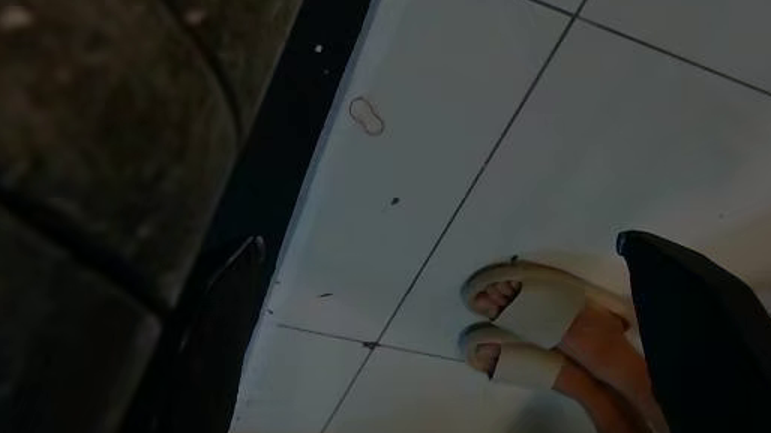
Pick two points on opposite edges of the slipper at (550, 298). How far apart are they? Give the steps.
True size ~ 10.5 cm
Opposite edges: (533, 342), (562, 271)
Size in pixels = sqrt((562 - 533)**2 + (342 - 271)**2) = 77 px
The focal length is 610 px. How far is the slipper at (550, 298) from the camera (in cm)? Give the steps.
Depth = focal length * true size / size in pixels = 610 * 10.5 / 77 = 83.2 cm
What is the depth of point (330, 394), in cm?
91.3
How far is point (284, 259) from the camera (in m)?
0.764
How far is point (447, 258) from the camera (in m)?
0.751
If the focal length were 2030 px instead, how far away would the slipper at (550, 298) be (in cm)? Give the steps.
Depth = focal length * true size / size in pixels = 2030 * 10.5 / 77 = 276.8 cm
